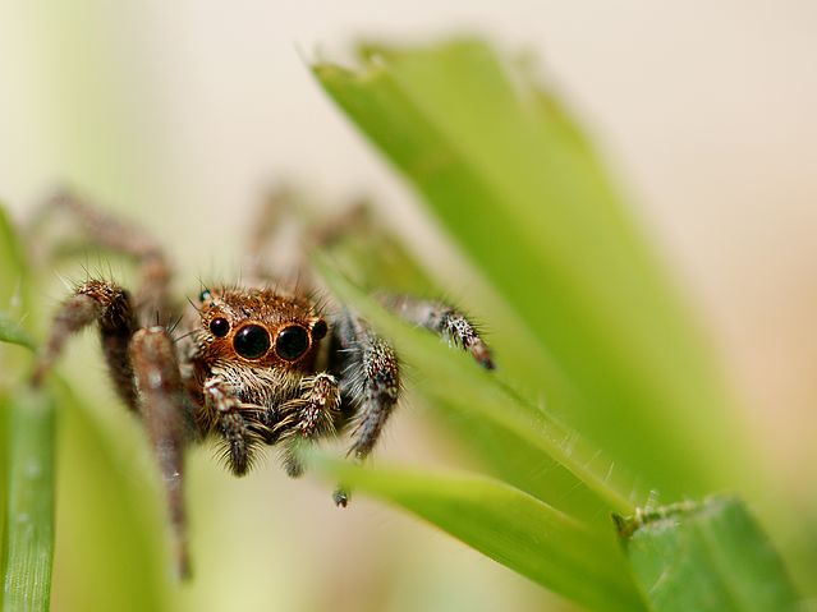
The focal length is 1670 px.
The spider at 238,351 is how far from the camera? About 0.03 meters
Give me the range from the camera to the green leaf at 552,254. About 0.04 meters
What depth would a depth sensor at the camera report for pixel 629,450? About 0.04 meters
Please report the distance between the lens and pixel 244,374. About 0.03 meters
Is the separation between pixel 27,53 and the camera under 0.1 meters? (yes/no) Yes
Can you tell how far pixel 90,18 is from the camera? About 0.05 meters
